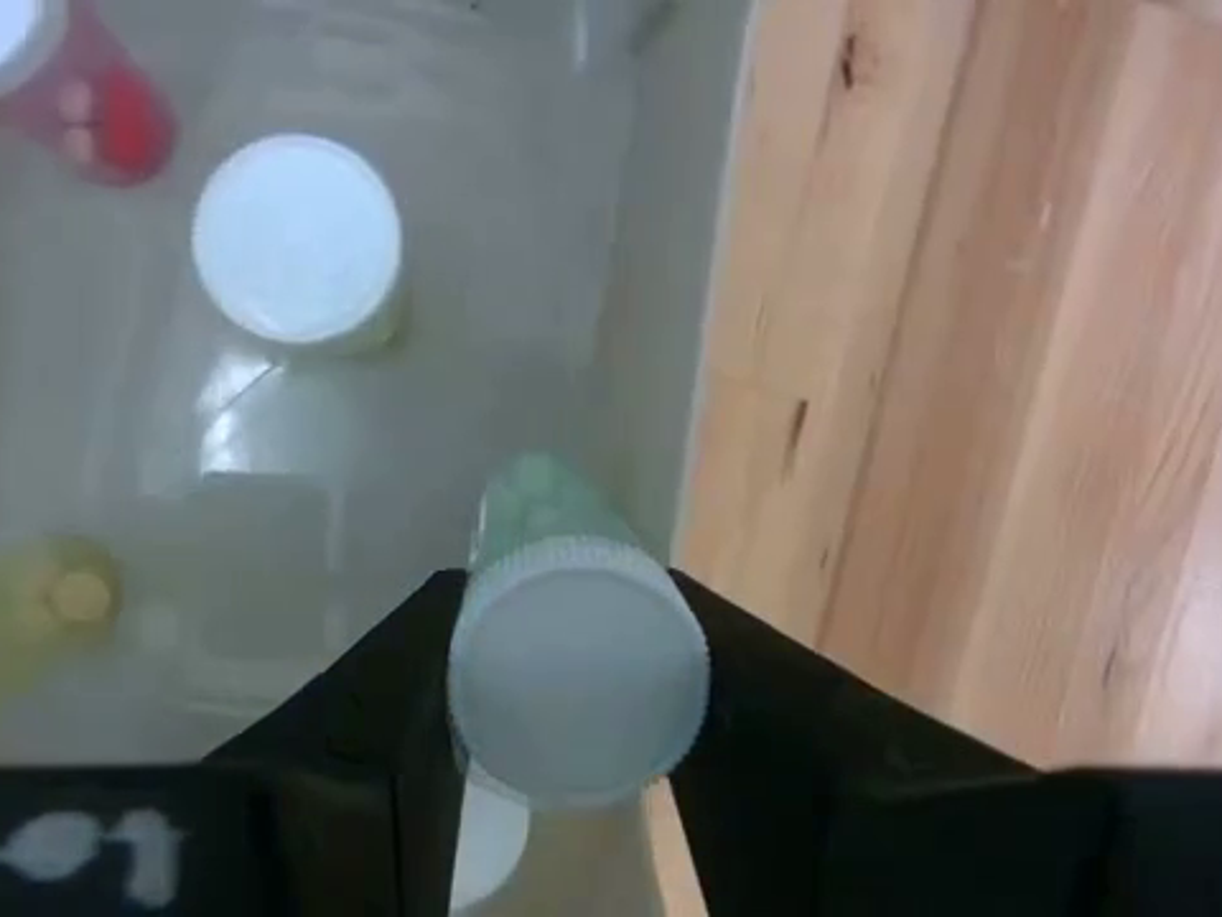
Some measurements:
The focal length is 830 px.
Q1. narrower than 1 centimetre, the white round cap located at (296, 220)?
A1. no

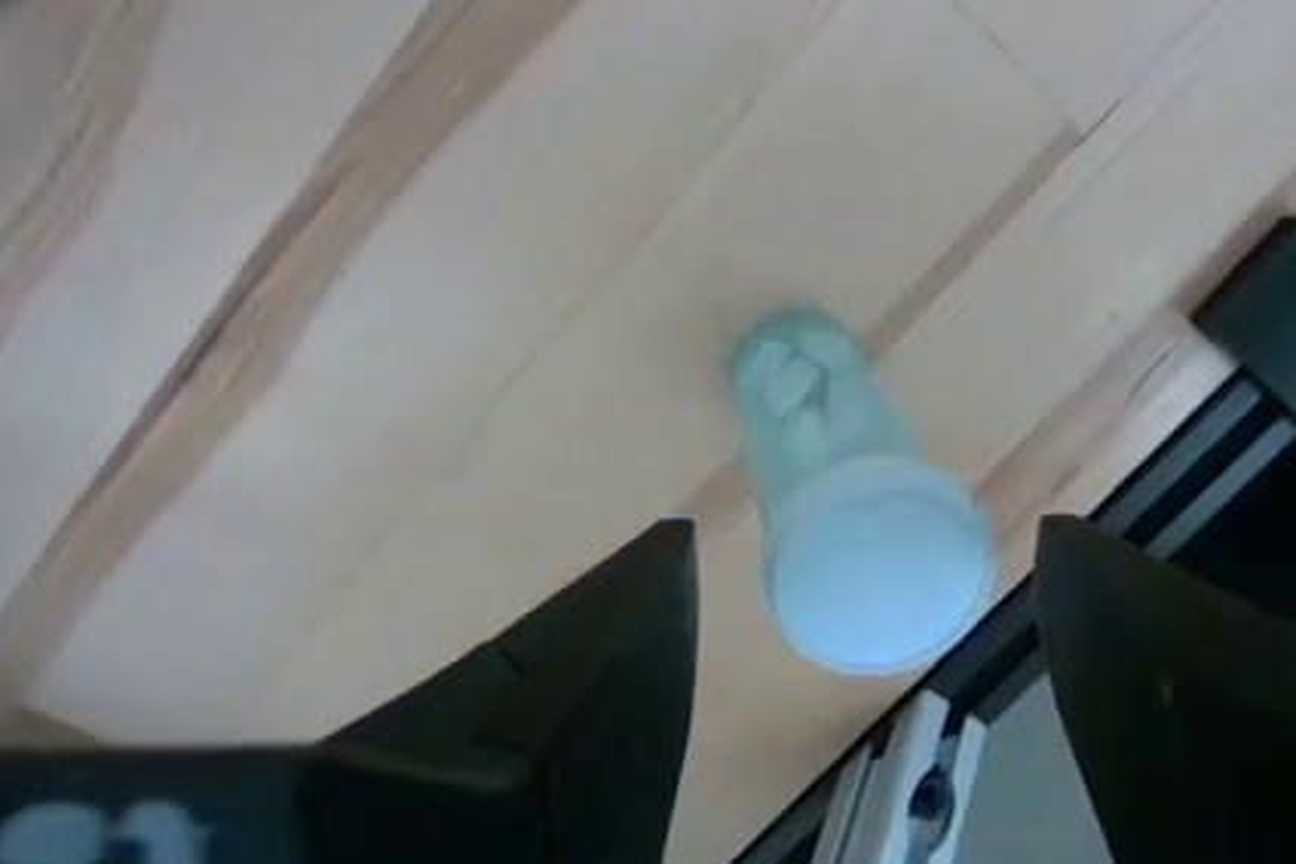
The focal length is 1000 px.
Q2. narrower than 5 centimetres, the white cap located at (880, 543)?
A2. yes

